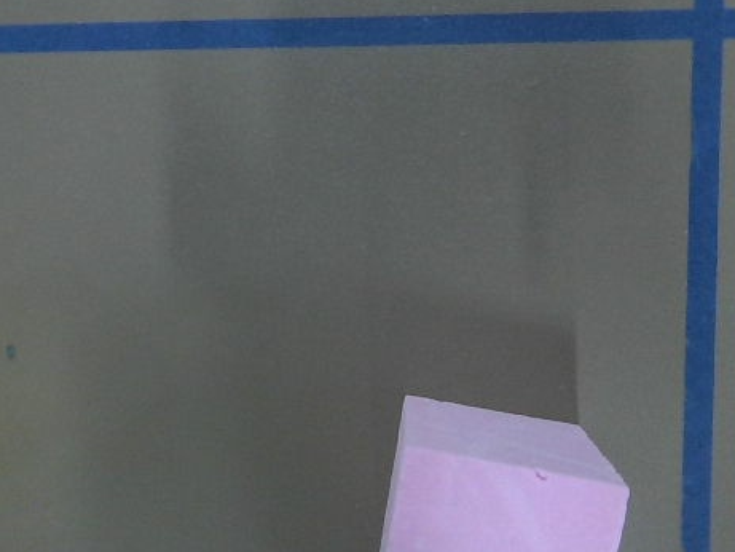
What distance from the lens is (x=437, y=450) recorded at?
0.671 ft

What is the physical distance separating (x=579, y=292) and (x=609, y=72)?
76 mm

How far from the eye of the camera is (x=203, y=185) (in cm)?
26.2

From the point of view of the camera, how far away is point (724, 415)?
0.852ft

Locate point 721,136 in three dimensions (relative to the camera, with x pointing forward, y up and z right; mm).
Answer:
(251, 48, 120)

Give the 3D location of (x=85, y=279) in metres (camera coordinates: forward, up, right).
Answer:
(0.267, -0.001, -0.103)

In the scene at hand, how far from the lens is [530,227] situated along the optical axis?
25.7cm

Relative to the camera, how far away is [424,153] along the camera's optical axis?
0.257 metres

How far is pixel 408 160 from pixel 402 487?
11.2 centimetres

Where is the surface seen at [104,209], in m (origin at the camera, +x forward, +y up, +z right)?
(0.265, 0.024, -0.095)

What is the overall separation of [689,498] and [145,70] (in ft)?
0.803

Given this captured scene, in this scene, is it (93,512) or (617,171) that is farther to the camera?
(93,512)

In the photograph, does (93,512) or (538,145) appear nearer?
(538,145)

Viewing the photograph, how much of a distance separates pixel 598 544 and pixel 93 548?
18.4 cm

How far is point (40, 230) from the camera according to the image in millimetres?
267

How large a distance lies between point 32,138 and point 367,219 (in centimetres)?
12.5

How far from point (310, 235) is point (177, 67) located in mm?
76

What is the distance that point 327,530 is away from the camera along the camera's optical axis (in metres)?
0.271

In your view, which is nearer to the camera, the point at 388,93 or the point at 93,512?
the point at 388,93

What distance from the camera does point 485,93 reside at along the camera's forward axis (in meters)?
0.254

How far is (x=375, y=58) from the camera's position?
0.835 ft
